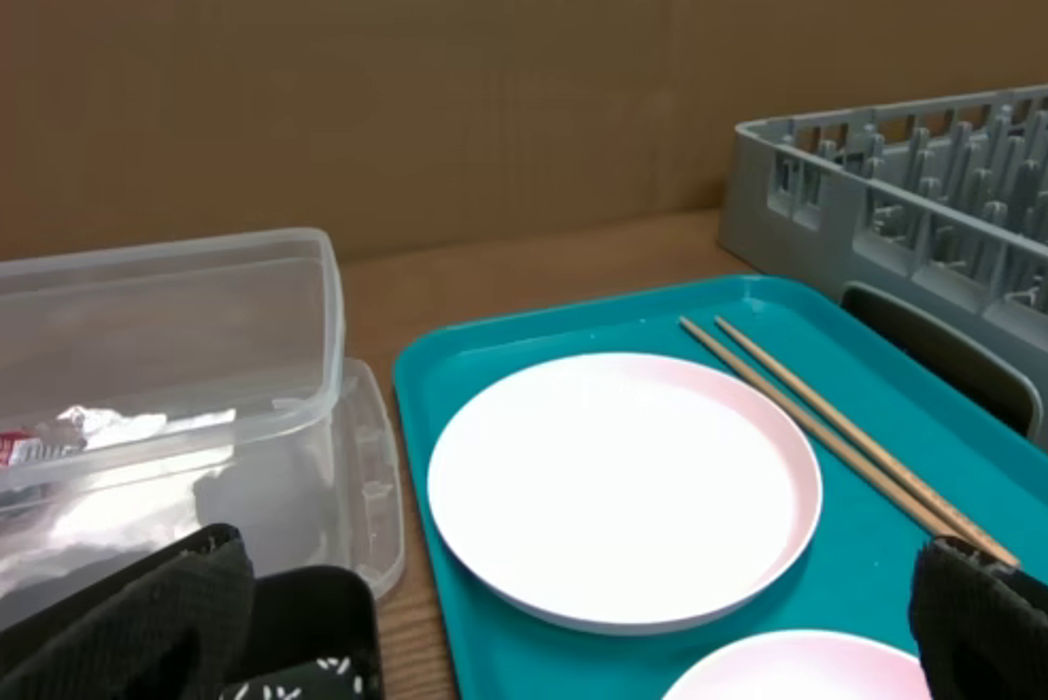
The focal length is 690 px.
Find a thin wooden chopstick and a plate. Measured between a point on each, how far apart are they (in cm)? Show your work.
Thin wooden chopstick: pixel (868, 445), depth ~ 36.6 cm
Plate: pixel (628, 486), depth ~ 34.5 cm
Gap in the image plane ~ 13.0 cm
Depth gap = 36.6 - 34.5 = 2.1 cm
Distance = sqrt(gap in the image plane**2 + depth gap**2) = sqrt(13.0**2 + 2.1**2) = 13.2 cm
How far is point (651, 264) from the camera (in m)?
0.584
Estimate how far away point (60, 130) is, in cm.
48.5
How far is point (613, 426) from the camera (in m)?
0.383
